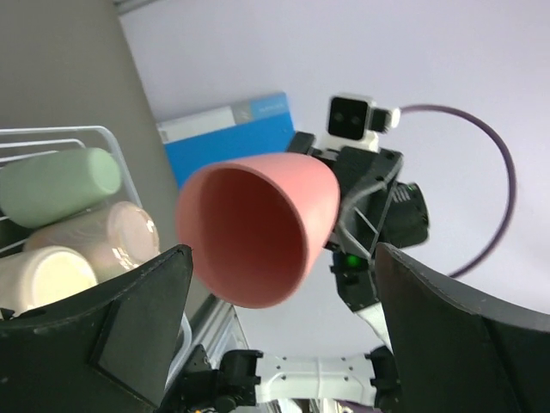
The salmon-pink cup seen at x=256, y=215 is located 3.2in from the end effector's fingertips.
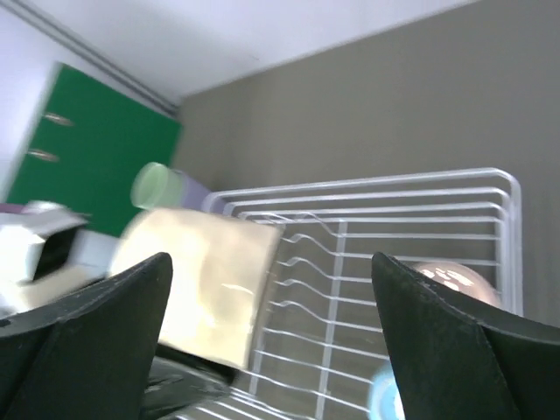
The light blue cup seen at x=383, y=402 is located 8.4in from the end effector's fingertips.
